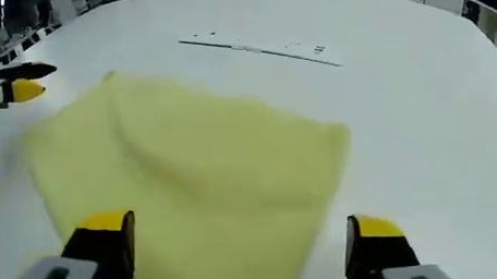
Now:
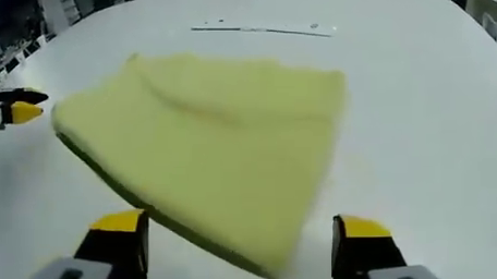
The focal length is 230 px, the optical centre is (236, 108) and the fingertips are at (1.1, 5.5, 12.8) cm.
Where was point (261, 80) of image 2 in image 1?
[241, 130]
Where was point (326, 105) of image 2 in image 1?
[318, 174]
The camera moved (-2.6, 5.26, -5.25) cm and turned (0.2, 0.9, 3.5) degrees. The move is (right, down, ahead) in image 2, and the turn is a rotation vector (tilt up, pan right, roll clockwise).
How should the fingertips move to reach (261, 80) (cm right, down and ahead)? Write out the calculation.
In image 1: (241, 130)
Lens distortion: small
With the camera's turn undone = (241, 130) rotated by (-0.2, -0.9, -3.5) degrees = (239, 131)
Parallax in y = 131 − 80 = 51 px
Pixels from centre = 131 − 108 = 23 px
Depth = (focal length × move down − pixels from centre × move ahead) ÷ parallax = (230 × 5.26 − 23 × (-5.25)) ÷ 51 = (1209.8 − (-120.75)) ÷ 51 = 1330.55 ÷ 51 = 26.1 cm
Right of the camera = (x − centre x) × depth ÷ focal length = (261 − 236) × 26.1 ÷ 230 = 2.8 cm
Down from the camera = (y − centre y) × depth ÷ focal length = (80 − 108) × 26.1 ÷ 230 = -3.2 cm
From the fingertips = (right, down, depth) − fingertips = (2.8, -3.2, 26.1) − (1.1, 5.5, 12.8) = (1.7, -8.7, 13.3) cm
Between the fingers? no
